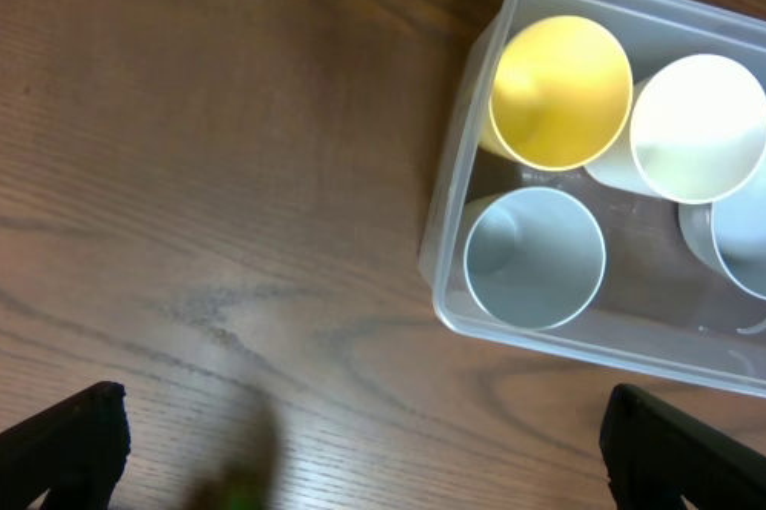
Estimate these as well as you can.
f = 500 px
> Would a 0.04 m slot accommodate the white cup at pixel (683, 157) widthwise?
no
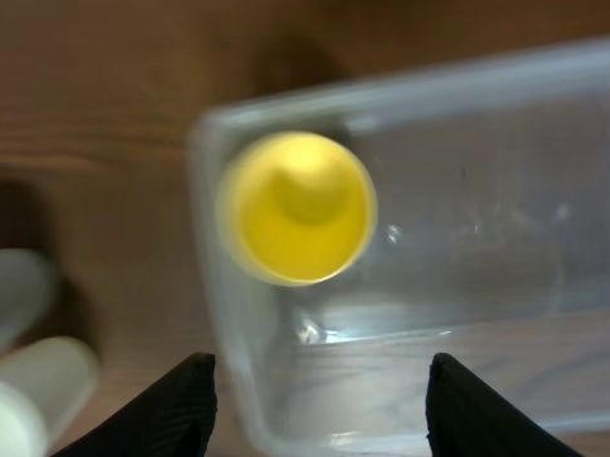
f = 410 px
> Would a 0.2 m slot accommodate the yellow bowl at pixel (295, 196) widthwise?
yes
